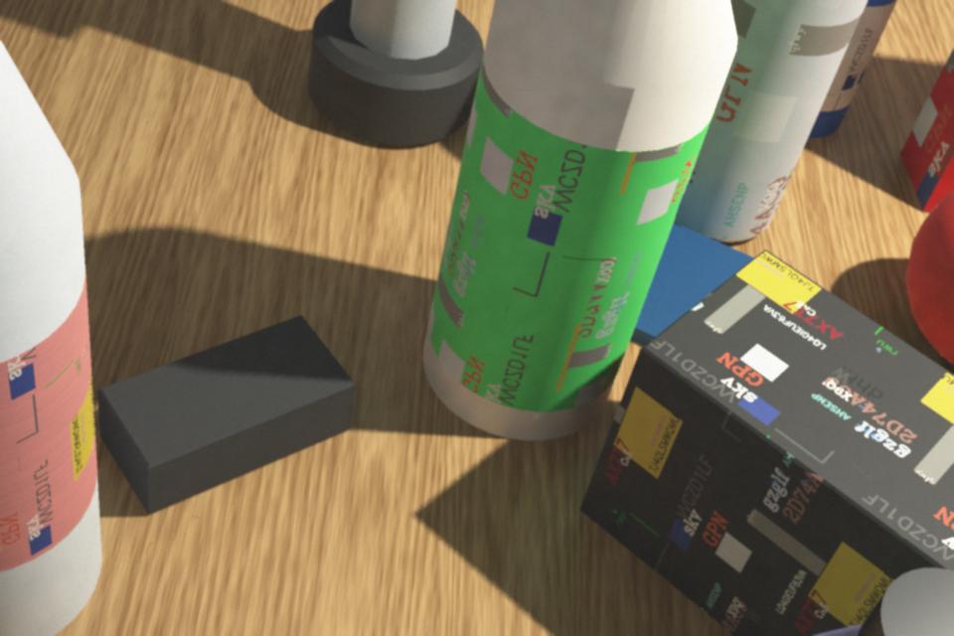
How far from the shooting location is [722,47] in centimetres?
34.7

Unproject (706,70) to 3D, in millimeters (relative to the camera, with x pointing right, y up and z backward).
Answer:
(60, 65, -343)

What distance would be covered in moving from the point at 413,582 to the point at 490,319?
83 millimetres

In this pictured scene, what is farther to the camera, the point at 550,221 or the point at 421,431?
the point at 421,431

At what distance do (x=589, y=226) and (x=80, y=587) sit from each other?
0.17 m

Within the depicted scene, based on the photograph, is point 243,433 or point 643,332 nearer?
point 243,433

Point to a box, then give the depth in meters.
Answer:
(224, 411), 0.394 meters

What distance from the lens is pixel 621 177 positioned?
35.8 cm

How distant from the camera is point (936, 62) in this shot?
65.2cm

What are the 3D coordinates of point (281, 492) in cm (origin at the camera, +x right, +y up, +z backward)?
(-6.0, -5.4, -40.7)

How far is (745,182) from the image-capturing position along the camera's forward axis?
1.637 feet

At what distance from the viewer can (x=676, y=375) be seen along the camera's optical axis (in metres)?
0.36

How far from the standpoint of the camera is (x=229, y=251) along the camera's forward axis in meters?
0.48

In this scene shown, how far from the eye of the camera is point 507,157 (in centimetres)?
36.5

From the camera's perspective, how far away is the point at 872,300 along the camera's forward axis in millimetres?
517

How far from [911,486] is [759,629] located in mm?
70

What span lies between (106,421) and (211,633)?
0.07m

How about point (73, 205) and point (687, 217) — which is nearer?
point (73, 205)
